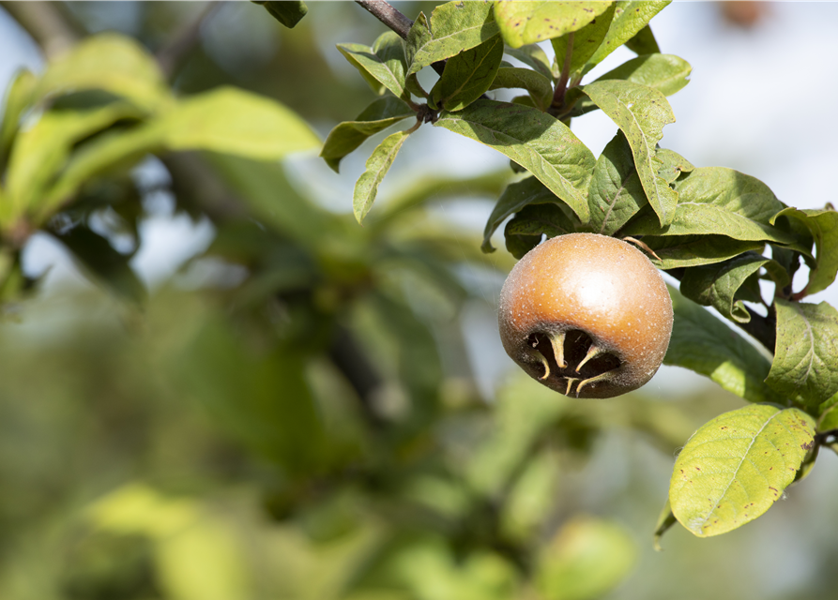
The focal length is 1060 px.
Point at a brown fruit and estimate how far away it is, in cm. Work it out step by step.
Pixel: (586, 316)
Edges: (504, 286), (667, 346)
Apparent span = √((667 - 504)² + (346 - 286)²) = 174 px
Real span ≈ 3.9 cm
Distance = focal length × real span / apparent span = 1060 × 3.9 / 174 = 23.8 cm
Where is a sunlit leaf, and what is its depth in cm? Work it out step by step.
Pixel: (719, 208)
Edges: (629, 225), (781, 208)
Apparent span = √((781 - 629)² + (225 - 208)²) = 153 px
Real span ≈ 3.7 cm
Distance = focal length × real span / apparent span = 1060 × 3.7 / 153 = 25.6 cm
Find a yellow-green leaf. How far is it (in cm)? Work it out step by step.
Pixel: (738, 466)
Edges: (677, 517), (804, 413)
Apparent span = √((804 - 677)² + (517 - 413)²) = 164 px
Real span ≈ 3.8 cm
Distance = focal length × real span / apparent span = 1060 × 3.8 / 164 = 24.6 cm
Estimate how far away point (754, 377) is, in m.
0.290
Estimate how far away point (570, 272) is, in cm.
23.7
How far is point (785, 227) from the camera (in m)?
0.267
